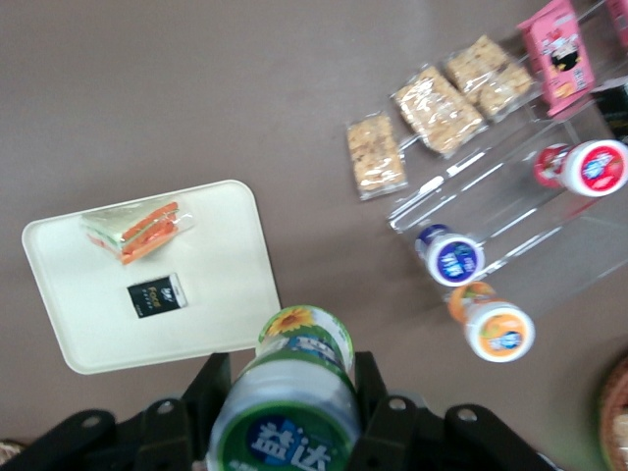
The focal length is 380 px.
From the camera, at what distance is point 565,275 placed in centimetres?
56.4

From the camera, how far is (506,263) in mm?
565

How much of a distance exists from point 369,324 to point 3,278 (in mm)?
606

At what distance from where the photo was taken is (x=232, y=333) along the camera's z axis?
61.2 cm

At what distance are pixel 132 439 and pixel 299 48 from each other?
527 mm

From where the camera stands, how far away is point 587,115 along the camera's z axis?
1.682 feet

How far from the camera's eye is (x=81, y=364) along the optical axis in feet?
2.106

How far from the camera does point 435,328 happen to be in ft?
1.945

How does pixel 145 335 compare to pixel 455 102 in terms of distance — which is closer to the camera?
pixel 455 102

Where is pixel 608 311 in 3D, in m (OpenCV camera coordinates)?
(0.444, 0.115, 0.572)

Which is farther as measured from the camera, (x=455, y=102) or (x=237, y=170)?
(x=237, y=170)

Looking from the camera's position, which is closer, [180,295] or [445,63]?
[445,63]

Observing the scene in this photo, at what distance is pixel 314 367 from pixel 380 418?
4.1 cm

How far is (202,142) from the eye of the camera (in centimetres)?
55.5

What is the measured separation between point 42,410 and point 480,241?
799mm

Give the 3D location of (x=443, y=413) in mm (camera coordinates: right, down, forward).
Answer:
(207, 294, 622)

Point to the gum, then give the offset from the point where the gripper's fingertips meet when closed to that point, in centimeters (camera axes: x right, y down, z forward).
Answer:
[289, 418], offset (0.1, 0.5, -3.4)

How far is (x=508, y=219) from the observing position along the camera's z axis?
0.551m
